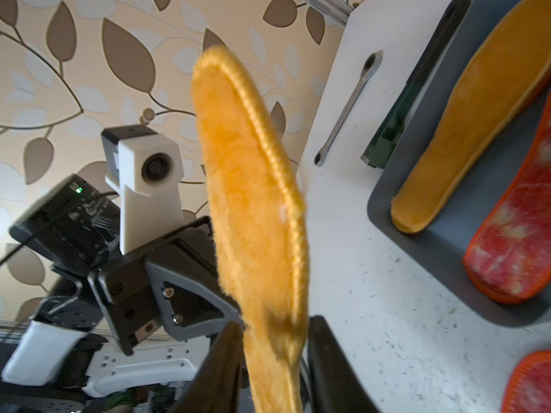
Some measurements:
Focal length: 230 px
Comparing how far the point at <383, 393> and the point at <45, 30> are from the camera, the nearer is the point at <383, 393>.
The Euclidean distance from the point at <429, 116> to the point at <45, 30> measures 74.3 centimetres.
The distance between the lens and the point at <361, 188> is 38.1 centimetres.
